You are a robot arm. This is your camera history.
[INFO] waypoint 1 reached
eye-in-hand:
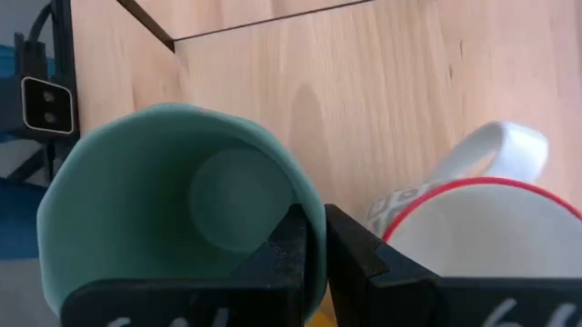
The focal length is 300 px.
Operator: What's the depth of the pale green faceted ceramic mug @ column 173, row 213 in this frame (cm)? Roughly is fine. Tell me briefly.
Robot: Roughly 15 centimetres from the viewpoint.
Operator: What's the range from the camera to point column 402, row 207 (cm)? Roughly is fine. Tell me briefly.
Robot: I'd estimate 11 centimetres.
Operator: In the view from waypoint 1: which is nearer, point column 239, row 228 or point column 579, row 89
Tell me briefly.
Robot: Point column 239, row 228 is nearer the lens.
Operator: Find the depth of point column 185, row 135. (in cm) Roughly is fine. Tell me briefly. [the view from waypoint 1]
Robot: Somewhere near 12 centimetres.
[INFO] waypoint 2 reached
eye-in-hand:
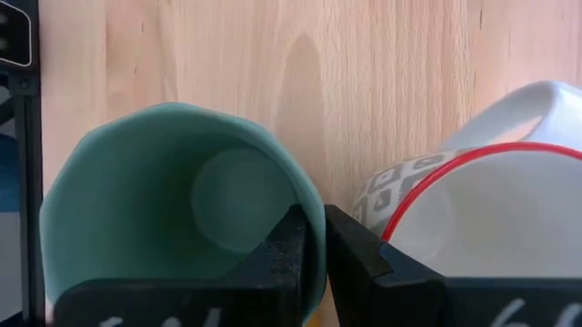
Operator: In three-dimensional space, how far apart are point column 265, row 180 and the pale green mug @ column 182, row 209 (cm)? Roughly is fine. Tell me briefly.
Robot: Approximately 5 centimetres.
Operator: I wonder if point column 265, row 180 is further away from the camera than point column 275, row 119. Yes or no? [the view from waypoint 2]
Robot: No.
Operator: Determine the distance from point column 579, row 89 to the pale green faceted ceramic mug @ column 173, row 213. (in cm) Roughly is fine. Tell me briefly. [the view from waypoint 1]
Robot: ~32 centimetres
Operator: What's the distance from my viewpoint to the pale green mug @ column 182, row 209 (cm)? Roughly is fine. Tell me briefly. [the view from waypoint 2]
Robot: Its depth is about 15 centimetres.
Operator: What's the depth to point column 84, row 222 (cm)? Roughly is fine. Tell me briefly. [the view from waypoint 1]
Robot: That's 10 centimetres.
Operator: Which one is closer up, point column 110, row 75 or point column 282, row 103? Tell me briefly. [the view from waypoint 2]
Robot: Point column 282, row 103 is in front.
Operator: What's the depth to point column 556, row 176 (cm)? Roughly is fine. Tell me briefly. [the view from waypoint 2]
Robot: It's about 9 centimetres away.
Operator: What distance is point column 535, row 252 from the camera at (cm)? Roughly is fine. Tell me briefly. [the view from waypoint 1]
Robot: I'd say 11 centimetres.
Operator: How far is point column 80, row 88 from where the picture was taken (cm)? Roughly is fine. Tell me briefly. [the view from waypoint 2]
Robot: Roughly 24 centimetres.
